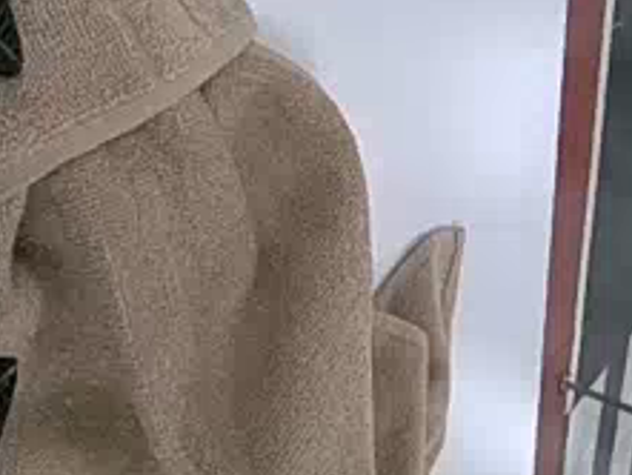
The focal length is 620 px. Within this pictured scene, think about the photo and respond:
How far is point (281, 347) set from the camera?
284 mm

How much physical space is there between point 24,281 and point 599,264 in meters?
3.578

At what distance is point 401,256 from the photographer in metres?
0.389

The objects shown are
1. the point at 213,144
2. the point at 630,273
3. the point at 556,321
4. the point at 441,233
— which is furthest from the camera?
the point at 630,273

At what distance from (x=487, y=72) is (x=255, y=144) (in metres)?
0.209

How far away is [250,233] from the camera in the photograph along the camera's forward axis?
0.914ft

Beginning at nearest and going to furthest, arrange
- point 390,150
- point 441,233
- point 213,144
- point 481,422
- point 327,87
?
point 213,144 → point 327,87 → point 390,150 → point 441,233 → point 481,422

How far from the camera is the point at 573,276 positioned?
315.8 cm

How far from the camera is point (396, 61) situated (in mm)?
336

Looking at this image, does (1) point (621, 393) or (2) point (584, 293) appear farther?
(1) point (621, 393)

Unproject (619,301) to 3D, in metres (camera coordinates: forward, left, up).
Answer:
(3.856, -1.783, -0.377)

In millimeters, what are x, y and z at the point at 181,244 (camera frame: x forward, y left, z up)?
(251, 56, -3)

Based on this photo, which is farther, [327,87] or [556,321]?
[556,321]

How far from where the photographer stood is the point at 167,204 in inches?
9.49

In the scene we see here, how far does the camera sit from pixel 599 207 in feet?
10.517

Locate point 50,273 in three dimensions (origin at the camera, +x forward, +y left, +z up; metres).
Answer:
(0.213, 0.095, -0.013)

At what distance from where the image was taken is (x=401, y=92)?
348mm

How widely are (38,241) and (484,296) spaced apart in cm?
36.3

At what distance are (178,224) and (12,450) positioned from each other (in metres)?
0.106

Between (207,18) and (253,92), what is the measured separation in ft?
0.137

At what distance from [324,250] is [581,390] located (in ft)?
11.617

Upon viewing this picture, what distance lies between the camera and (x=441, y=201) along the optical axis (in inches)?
16.05

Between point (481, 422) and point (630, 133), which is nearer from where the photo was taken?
point (481, 422)
